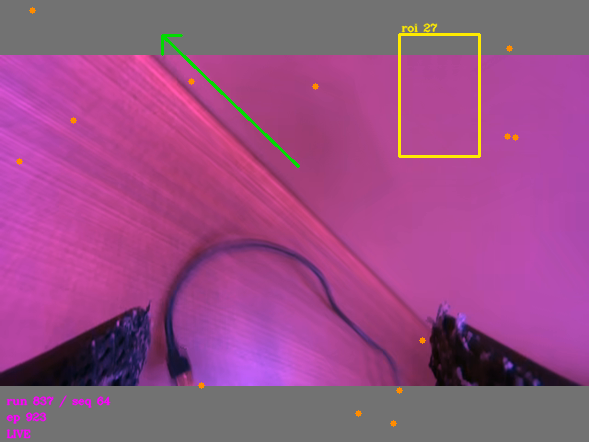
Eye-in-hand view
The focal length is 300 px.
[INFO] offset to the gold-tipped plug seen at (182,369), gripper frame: 0.085 meters to the left, 0.129 meters down, 0.082 meters forward
